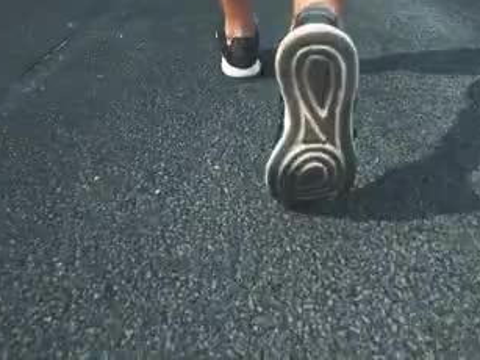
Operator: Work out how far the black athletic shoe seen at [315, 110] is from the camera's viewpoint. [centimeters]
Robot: 93.6 cm.
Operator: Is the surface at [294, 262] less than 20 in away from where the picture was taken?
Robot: No.
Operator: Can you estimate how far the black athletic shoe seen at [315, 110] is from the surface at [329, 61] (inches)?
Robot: 2.6 in.
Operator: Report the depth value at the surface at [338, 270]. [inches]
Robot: 35.4 in.
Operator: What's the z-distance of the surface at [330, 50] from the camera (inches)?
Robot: 36.8 in.
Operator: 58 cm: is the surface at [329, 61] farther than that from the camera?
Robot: Yes.
